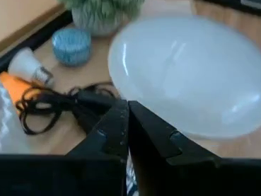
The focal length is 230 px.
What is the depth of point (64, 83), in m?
0.34
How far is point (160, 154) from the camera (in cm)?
6.0
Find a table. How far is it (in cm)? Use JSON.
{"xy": [96, 63], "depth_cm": 37.1}
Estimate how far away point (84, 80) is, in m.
0.34
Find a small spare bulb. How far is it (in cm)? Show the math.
Position in the image: (30, 67)
Edges: (12, 58), (51, 74)
Size in the image = sqrt((51 - 12)**2 + (74 - 58)**2) = 42 px
Physical size ~ 5.6 cm
Depth = focal length * physical size / size in the image = 230 * 5.6 / 42 = 30.7 cm
